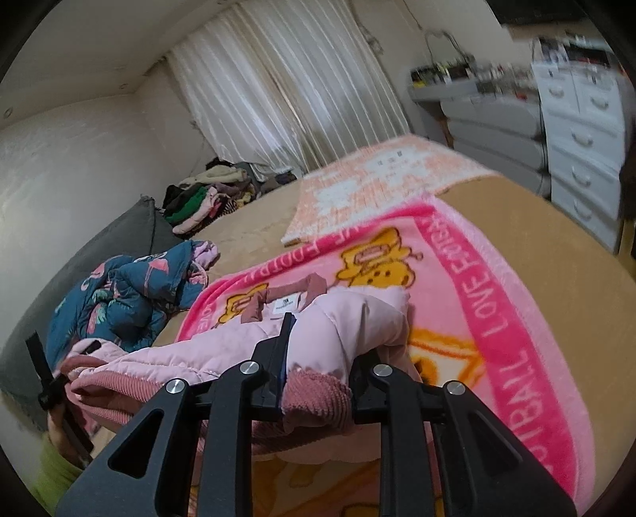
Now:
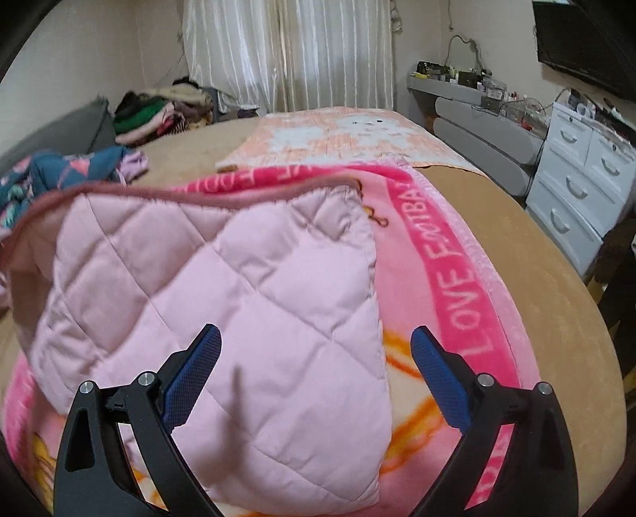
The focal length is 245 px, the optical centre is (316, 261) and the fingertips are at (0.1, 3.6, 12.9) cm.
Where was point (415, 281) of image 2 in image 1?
[446, 294]
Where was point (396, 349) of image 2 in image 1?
[440, 342]
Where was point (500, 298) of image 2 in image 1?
[511, 286]
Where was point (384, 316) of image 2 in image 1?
[426, 325]
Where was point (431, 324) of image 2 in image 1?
[461, 320]
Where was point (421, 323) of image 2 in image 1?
[454, 321]
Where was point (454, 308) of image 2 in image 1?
[477, 305]
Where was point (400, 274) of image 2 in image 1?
[435, 293]
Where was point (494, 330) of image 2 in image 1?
[508, 311]
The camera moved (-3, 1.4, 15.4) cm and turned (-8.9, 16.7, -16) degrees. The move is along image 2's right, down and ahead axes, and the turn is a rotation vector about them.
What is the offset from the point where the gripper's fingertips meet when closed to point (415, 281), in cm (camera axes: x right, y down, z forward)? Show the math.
Same point in image 1: (446, 294)
Lens distortion: too large to triangulate
Estimated depth: about 29.3 cm
Right of the camera: about 12.6 cm
Down from the camera: about 2.5 cm
From the fingertips = (right, down, depth) - fingertips = (12.6, 2.5, 29.3) - (0.1, 3.6, 12.9) = (12.5, -1.1, 16.4) cm
Between the fingers? no
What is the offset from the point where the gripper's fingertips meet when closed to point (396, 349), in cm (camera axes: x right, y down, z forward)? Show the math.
Same point in image 1: (440, 342)
Lens distortion: too large to triangulate
Estimated depth: about 23.1 cm
Right of the camera: about 8.3 cm
Down from the camera: about 9.1 cm
From the fingertips = (right, down, depth) - fingertips = (8.3, 9.1, 23.1) - (0.1, 3.6, 12.9) = (8.2, 5.5, 10.2) cm
Between the fingers? no
